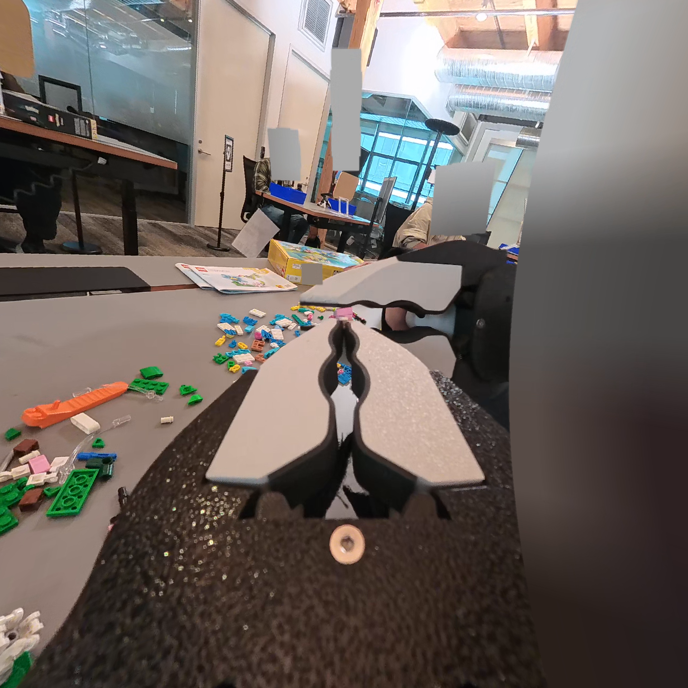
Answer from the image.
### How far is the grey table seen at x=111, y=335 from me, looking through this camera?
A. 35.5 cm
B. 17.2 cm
A.

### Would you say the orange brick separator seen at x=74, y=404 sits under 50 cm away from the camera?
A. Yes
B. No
A.

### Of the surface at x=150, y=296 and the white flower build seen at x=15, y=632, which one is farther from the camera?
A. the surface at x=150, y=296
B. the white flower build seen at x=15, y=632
A.

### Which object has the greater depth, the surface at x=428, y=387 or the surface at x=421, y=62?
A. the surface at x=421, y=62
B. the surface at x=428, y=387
A.

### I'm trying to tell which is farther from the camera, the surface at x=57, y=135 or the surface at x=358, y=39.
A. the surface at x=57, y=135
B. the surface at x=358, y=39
B.

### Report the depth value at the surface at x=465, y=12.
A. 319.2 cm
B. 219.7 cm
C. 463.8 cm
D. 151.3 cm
A.

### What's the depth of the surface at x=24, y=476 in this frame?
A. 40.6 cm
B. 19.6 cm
B.

